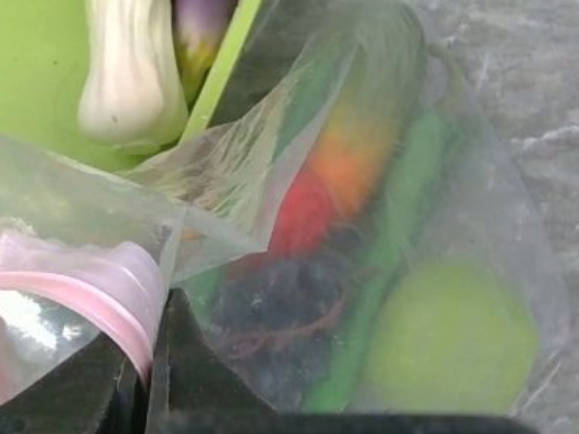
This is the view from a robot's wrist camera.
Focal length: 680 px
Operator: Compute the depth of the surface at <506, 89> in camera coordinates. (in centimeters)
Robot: 39.7 cm
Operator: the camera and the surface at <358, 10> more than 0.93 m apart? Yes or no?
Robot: no
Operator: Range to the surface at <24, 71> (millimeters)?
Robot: 382 mm
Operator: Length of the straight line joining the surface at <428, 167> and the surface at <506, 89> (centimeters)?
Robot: 6.4 cm
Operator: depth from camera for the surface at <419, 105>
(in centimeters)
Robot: 39.0 cm
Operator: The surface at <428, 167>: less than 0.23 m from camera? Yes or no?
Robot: no
